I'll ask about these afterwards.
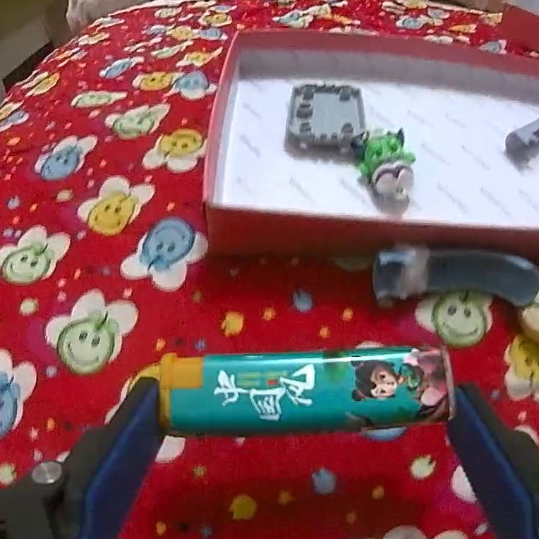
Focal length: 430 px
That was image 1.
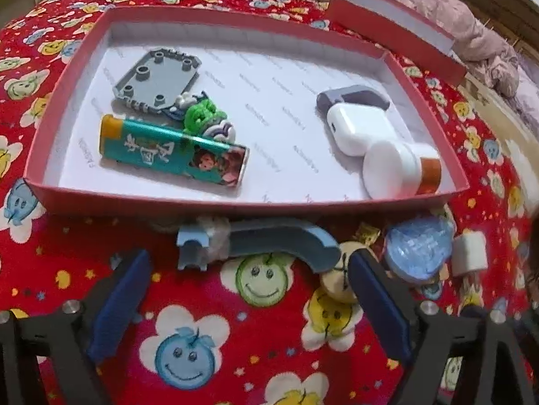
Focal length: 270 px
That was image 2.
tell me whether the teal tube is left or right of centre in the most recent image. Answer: left
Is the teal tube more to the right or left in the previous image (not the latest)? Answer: right
